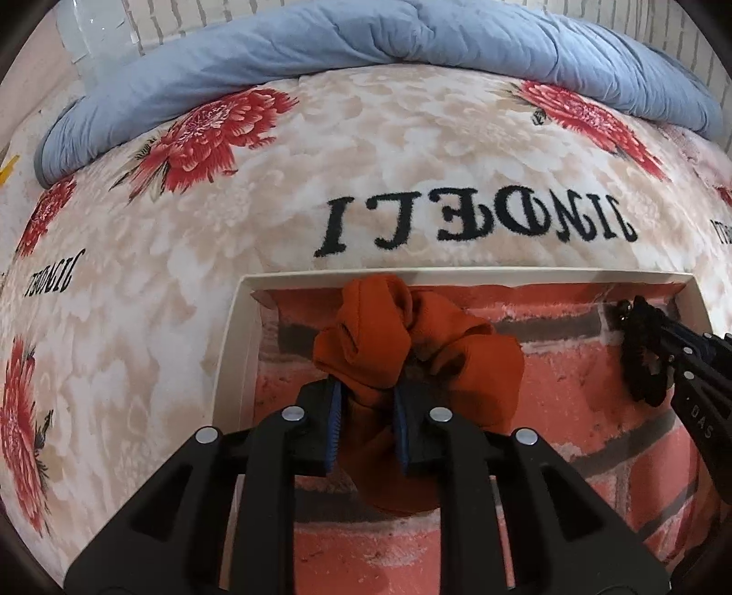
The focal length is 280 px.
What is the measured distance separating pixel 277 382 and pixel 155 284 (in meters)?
0.13

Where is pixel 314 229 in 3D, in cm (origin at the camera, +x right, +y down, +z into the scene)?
(-3.3, -4.0, 17.9)

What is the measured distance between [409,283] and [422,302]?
14 millimetres

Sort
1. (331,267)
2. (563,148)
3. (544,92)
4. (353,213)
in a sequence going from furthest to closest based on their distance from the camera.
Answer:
1. (544,92)
2. (563,148)
3. (353,213)
4. (331,267)

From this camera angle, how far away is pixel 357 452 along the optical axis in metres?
0.09

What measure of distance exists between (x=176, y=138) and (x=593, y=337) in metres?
0.50

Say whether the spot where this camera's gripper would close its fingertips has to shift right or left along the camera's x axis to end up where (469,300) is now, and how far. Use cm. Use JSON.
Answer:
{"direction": "right", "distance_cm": 5.2}

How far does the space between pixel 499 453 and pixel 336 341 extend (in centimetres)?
6.6

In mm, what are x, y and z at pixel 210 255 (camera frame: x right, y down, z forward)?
(-109, -25, 177)

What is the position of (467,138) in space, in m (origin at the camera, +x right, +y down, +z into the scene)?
(0.095, -0.143, 0.225)

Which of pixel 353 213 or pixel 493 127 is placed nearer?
pixel 353 213

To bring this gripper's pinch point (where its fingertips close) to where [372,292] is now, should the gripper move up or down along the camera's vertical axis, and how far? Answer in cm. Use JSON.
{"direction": "up", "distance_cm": 3.5}

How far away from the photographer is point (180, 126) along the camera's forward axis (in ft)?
1.06

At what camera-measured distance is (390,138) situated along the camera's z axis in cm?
22.8

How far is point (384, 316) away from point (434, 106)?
281mm

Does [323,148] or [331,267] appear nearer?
[331,267]

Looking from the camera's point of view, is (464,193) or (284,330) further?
(464,193)

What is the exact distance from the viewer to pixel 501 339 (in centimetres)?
10.0

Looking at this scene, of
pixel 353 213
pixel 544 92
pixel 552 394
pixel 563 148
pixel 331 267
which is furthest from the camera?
pixel 544 92

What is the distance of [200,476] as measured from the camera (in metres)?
0.05

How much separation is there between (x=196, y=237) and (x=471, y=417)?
21.4cm

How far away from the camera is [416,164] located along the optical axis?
20.7 cm

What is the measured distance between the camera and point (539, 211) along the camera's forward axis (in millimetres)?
175

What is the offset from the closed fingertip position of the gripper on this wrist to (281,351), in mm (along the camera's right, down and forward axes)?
(-43, -4, 7)

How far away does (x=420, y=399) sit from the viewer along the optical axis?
0.08 metres

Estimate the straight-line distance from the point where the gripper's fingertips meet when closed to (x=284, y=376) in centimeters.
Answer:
4.1

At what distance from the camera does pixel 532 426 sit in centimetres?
11.0
